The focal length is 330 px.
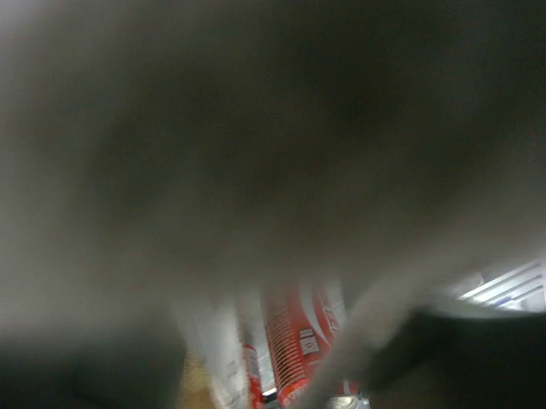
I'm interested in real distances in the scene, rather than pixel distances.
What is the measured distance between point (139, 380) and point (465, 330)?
0.117 feet

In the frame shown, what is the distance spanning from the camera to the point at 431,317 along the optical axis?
3.5 cm

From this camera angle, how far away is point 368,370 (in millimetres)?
46

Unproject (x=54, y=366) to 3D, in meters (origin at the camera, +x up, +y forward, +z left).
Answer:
(-0.015, 0.031, 0.021)

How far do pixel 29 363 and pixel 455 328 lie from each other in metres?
0.042

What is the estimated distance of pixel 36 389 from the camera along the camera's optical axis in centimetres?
3.0

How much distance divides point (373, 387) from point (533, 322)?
23 millimetres

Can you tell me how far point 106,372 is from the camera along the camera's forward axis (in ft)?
0.099

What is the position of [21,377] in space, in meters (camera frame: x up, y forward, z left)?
(-0.016, 0.030, 0.023)

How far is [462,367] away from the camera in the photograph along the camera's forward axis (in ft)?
0.101

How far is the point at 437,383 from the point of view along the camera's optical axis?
0.101ft

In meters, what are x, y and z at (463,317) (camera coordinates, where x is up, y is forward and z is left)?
(-0.012, 0.035, -0.020)

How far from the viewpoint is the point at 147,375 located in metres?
0.040

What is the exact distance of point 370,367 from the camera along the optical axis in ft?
0.149

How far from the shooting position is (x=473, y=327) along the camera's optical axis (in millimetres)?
33
